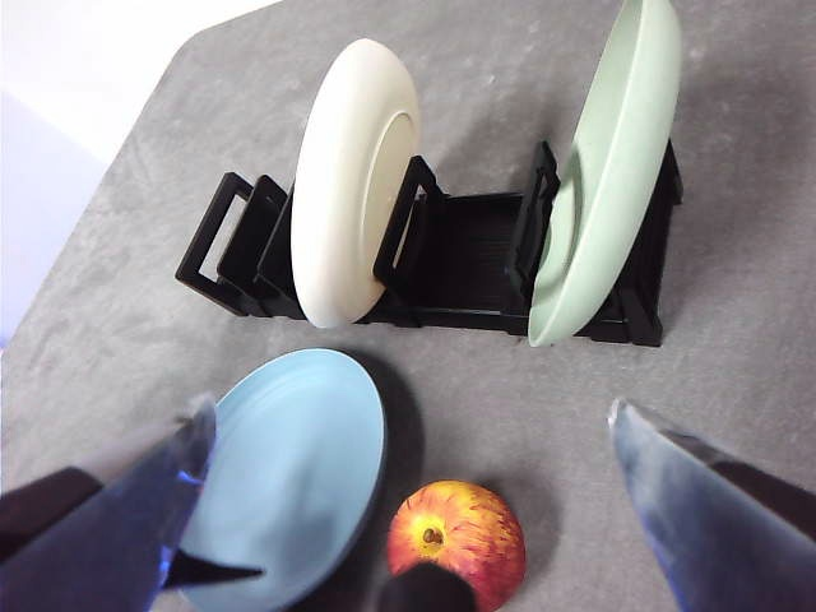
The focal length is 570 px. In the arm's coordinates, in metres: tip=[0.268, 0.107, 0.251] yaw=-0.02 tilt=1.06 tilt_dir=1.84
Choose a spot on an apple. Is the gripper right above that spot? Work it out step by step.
Apple: at (459, 528)
Spot straight below the gripper: (617, 589)
Error right in the picture ≈ -0.063 m
Error up in the picture ≈ 0.024 m
Picture right, in the arm's axes = (cos(yaw), sin(yaw)) = (cos(-0.02), sin(-0.02)) = (1.000, -0.020)
Picture up, in the arm's axes = (-sin(yaw), cos(yaw)) = (0.020, 1.000)
Move = error right * picture right + error up * picture up = -0.063 * (1.000, -0.020) + 0.024 * (0.020, 1.000) = (-0.063, 0.025) m
Goal = tip + move = (0.268, 0.107) + (-0.063, 0.025) = (0.205, 0.132) m
Length of the move = sqrt((-0.063)^2 + 0.025^2) = 0.068 m
Lined up (within 0.02 m)? 0.068 >= 0.02, so no
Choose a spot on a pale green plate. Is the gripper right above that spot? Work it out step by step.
Pale green plate: at (612, 167)
Spot straight below the gripper: (617, 589)
Error right in the picture ≈ 0.056 m
Error up in the picture ≈ 0.122 m
Picture right, in the arm's axes = (cos(yaw), sin(yaw)) = (cos(-0.02), sin(-0.02)) = (1.000, -0.020)
Picture up, in the arm's axes = (-sin(yaw), cos(yaw)) = (0.020, 1.000)
Move = error right * picture right + error up * picture up = 0.056 * (1.000, -0.020) + 0.122 * (0.020, 1.000) = (0.058, 0.121) m
Goal = tip + move = (0.268, 0.107) + (0.058, 0.121) = (0.326, 0.228) m
Length of the move = sqrt(0.058^2 + 0.121^2) = 0.134 m
Lined up (within 0.02 m)? 0.134 >= 0.02, so no
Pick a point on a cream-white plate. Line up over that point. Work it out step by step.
Cream-white plate: at (351, 179)
Spot straight below the gripper: (617, 589)
Error right in the picture ≈ -0.079 m
Error up in the picture ≈ 0.190 m
Picture right, in the arm's axes = (cos(yaw), sin(yaw)) = (cos(-0.02), sin(-0.02)) = (1.000, -0.020)
Picture up, in the arm's axes = (-sin(yaw), cos(yaw)) = (0.020, 1.000)
Move = error right * picture right + error up * picture up = -0.079 * (1.000, -0.020) + 0.190 * (0.020, 1.000) = (-0.075, 0.192) m
Goal = tip + move = (0.268, 0.107) + (-0.075, 0.192) = (0.193, 0.299) m
Length of the move = sqrt((-0.075)^2 + 0.192^2) = 0.206 m
Lined up before moving (within 0.02 m)? 0.206 >= 0.02, so no
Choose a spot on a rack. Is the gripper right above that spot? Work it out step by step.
Rack: at (466, 262)
Spot straight below the gripper: (617, 589)
Error right in the picture ≈ -0.068 m
Error up in the picture ≈ 0.237 m
Picture right, in the arm's axes = (cos(yaw), sin(yaw)) = (cos(-0.02), sin(-0.02)) = (1.000, -0.020)
Picture up, in the arm's axes = (-sin(yaw), cos(yaw)) = (0.020, 1.000)
Move = error right * picture right + error up * picture up = -0.068 * (1.000, -0.020) + 0.237 * (0.020, 1.000) = (-0.063, 0.238) m
Goal = tip + move = (0.268, 0.107) + (-0.063, 0.238) = (0.205, 0.345) m
Length of the move = sqrt((-0.063)^2 + 0.238^2) = 0.246 m
Lined up (within 0.02 m)? 0.246 >= 0.02, so no
